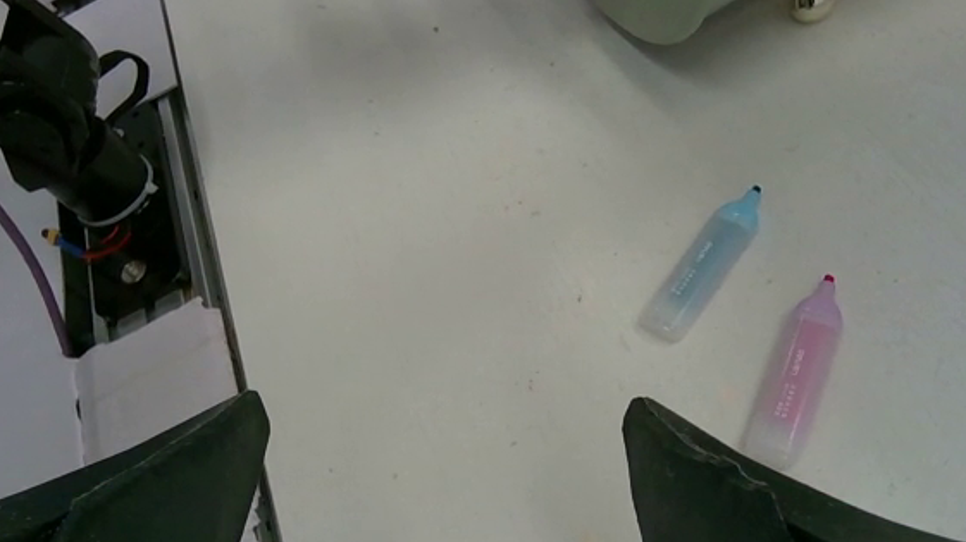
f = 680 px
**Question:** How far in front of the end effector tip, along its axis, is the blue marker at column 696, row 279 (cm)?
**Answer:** 16.4 centimeters

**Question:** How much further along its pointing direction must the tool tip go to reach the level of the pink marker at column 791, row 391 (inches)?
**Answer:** 3.9 inches

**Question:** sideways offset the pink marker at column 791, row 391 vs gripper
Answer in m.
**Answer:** Right: 0.155 meters

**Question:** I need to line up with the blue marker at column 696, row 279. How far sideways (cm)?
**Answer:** Right: 12.2 centimeters

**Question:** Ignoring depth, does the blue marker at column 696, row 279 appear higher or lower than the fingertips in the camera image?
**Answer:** Higher

